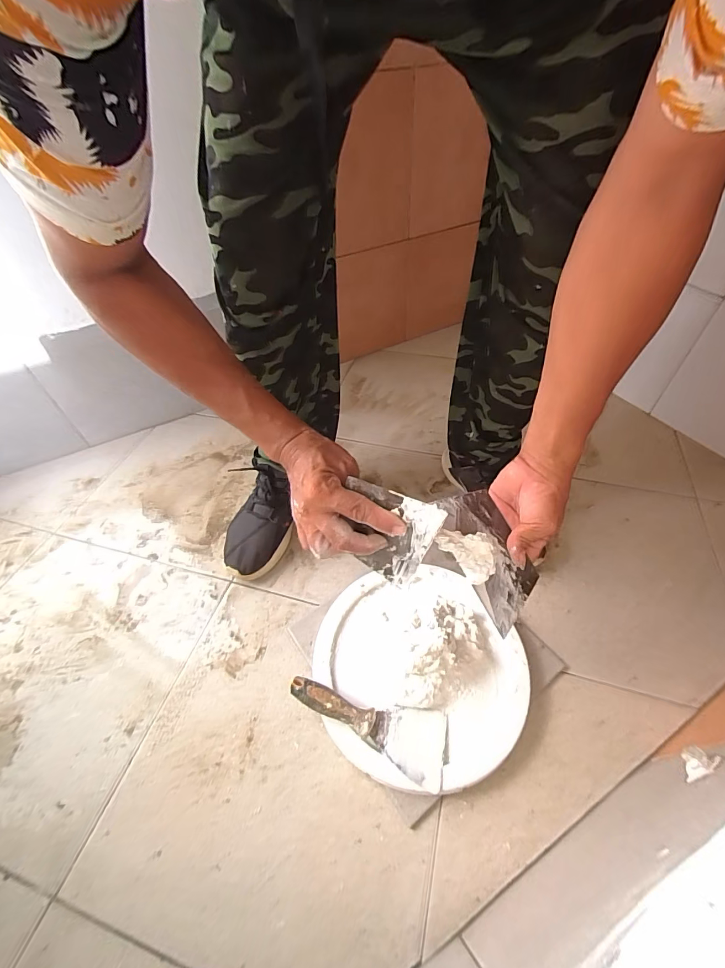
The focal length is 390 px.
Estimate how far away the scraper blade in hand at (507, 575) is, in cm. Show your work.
Edge pixels: (437, 501), (508, 634)
True size ≈ 16.2 cm
Size in pixels = √((508 − 437)² + (634 − 501)²) = 151 px
Distance = focal length × true size ÷ size in pixels = 390 × 16.2 ÷ 151 = 41.8 cm
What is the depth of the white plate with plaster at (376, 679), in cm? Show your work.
Edge pixels: (422, 565), (421, 794)
True size ≈ 32.1 cm
Size in pixels = √((422 − 421)² + (794 − 565)²) = 229 px
Distance = focal length × true size ÷ size in pixels = 390 × 32.1 ÷ 229 = 54.7 cm
